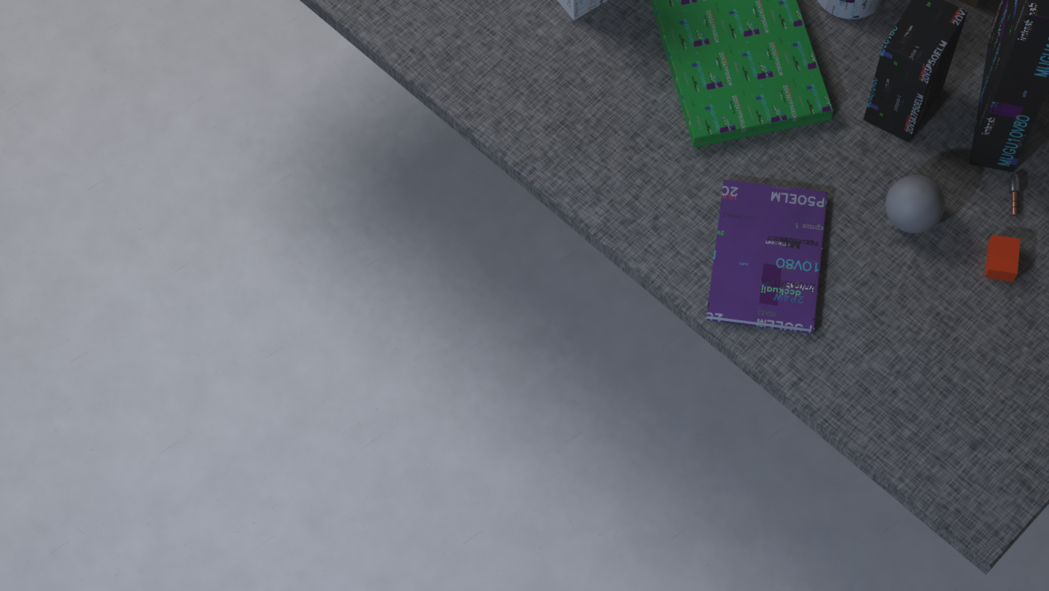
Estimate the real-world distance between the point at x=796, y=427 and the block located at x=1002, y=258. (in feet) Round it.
2 ft
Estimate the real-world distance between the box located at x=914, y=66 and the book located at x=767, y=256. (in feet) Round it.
1 ft
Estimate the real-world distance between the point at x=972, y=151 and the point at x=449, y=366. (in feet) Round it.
3 ft
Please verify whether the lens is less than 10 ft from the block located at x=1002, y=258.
yep
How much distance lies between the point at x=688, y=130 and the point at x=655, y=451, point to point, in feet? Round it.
2 ft
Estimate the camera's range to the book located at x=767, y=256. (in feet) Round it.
7 ft
